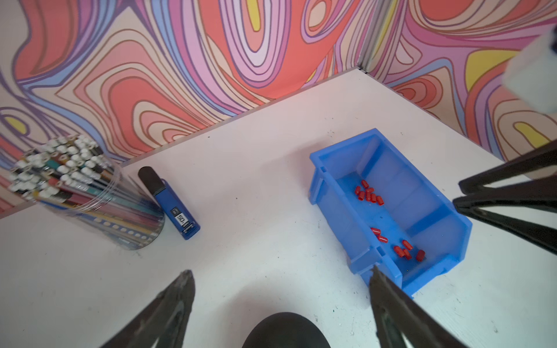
Q: Tell me how far it is between pixel (122, 159) and pixel (139, 272). Measure in centimeters.
A: 27.6
Q: how much farther is pixel (368, 94) compared to pixel (233, 321)
Measure in centimeters.
A: 34.8
Q: I'm wondering how far pixel (233, 321) is from pixel (338, 322). Measure in centimeters.
A: 16.1
Q: Find the distance between pixel (381, 256) and the camera. Measure in centimeters.
A: 25.1
Q: How far off is pixel (381, 256) from pixel (368, 94) (centimeters)?
A: 54.8
Q: what is distance of pixel (139, 272) to the camera
Measure in centimeters.
A: 33.1
